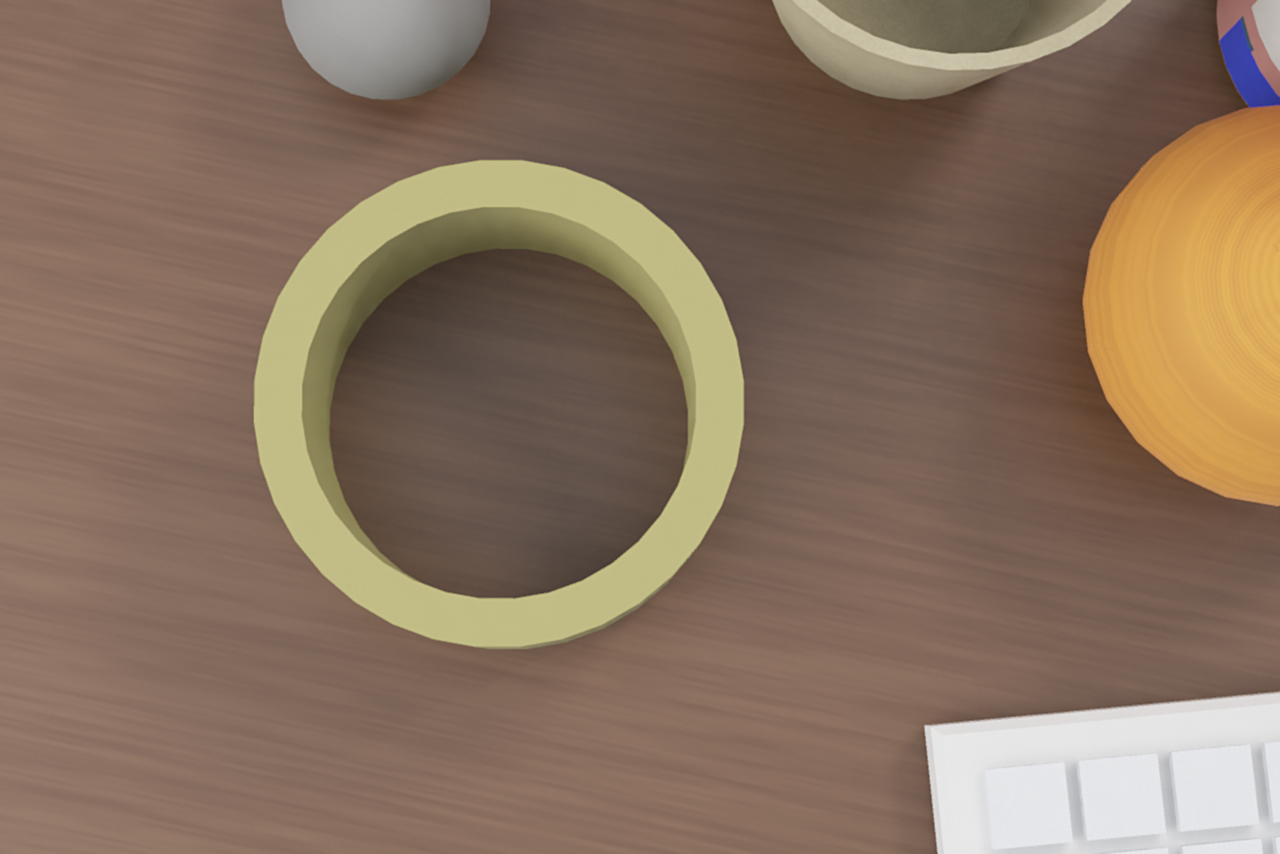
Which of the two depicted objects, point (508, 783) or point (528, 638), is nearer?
point (528, 638)

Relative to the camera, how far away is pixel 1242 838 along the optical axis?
505 millimetres

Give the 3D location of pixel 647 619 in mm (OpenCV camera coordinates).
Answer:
(2, 40, 522)

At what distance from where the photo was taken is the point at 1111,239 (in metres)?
0.484

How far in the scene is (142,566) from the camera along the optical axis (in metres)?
0.521

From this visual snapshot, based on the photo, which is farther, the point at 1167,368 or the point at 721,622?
the point at 721,622

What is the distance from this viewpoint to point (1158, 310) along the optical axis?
468mm

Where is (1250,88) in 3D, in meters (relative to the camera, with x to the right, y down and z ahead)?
(0.128, -0.071, 0.522)

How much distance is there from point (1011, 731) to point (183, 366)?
0.619ft

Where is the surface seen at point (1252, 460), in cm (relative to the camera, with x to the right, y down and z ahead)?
(11.6, 0.6, 47.1)

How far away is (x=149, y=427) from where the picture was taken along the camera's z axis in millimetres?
524

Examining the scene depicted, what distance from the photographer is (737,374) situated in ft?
1.570

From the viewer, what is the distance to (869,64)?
18.69 inches

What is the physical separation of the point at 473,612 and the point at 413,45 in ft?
0.376

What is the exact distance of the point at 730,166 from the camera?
531 mm

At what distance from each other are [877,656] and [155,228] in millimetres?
178

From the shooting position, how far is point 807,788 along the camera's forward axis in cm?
51.9

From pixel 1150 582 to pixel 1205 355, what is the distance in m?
0.076

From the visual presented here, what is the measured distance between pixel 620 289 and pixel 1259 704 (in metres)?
0.158

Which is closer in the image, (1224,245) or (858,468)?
(1224,245)

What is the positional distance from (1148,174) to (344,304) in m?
0.160
